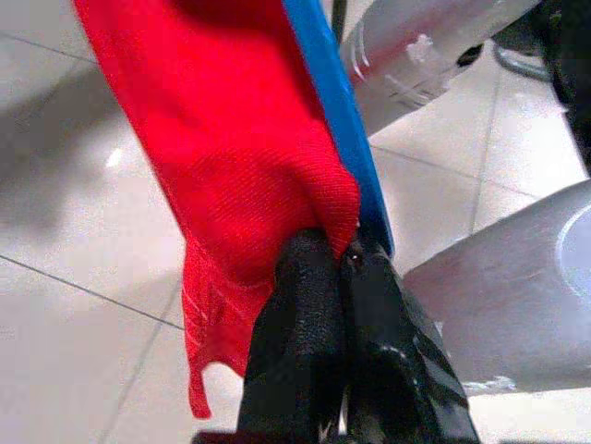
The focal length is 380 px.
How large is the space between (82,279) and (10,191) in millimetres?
296

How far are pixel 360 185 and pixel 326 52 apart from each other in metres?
0.03

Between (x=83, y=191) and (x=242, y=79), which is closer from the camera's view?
(x=242, y=79)

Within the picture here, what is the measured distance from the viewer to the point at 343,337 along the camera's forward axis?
0.209 feet

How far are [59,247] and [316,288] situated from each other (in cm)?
89.9

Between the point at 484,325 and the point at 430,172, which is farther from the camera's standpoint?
the point at 430,172

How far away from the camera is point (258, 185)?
0.09 m

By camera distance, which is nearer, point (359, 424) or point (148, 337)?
point (359, 424)

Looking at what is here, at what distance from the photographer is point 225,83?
0.09 m

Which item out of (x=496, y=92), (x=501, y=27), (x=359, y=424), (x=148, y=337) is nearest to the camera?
(x=359, y=424)

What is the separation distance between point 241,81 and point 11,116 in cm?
110.6

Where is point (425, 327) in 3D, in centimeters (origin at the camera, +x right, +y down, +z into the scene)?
(2.3, 1.8, 6.7)

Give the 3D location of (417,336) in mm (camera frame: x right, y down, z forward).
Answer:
(20, 18, 63)

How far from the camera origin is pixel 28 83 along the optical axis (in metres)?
0.95

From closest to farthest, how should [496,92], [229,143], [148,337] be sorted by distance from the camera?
[229,143], [148,337], [496,92]

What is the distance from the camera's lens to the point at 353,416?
65 millimetres

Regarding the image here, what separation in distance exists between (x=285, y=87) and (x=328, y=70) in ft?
0.06

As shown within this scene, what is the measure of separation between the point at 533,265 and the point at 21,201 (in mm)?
1002

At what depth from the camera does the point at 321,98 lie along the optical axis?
7.6 cm

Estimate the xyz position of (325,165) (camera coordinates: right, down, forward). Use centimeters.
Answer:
(0.6, -1.3, 7.7)

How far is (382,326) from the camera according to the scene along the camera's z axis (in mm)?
61

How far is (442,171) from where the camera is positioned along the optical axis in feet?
3.01

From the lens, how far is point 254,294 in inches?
4.18
